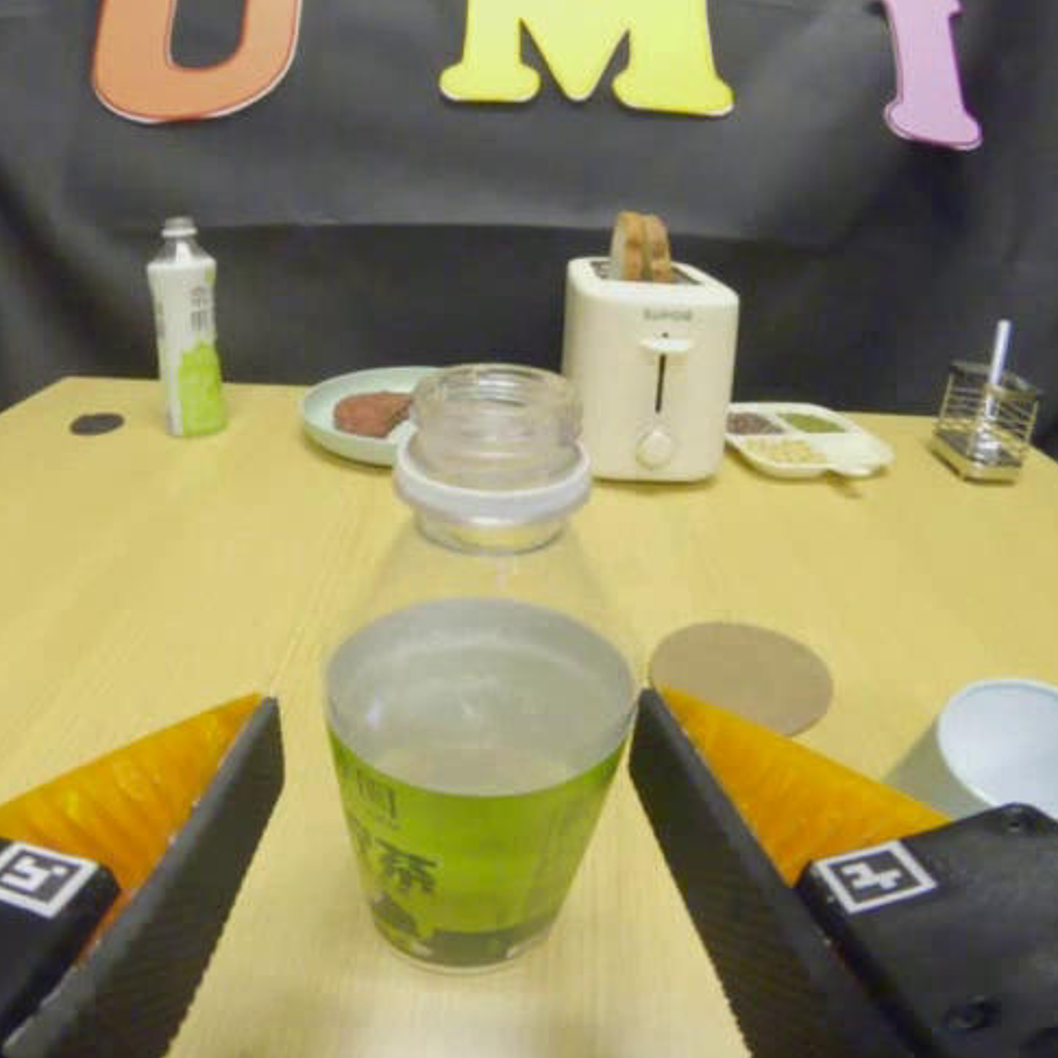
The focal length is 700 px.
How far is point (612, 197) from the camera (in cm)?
73.1
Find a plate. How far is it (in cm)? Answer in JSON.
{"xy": [334, 438], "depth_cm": 54.6}
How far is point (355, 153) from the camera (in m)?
0.720
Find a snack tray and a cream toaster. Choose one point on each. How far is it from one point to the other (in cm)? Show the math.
Snack tray: at (806, 443), depth ~ 56.2 cm
Cream toaster: at (651, 364), depth ~ 47.5 cm
Offset across the image ~ 18.0 cm
Depth offset = 56.2 - 47.5 = 8.7 cm
Straight-line distance = sqrt(offset across the image**2 + depth offset**2) = sqrt(18.0**2 + 8.7**2) = 20.0 cm
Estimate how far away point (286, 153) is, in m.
0.717
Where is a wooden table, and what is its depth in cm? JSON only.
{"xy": [31, 614], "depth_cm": 30.6}
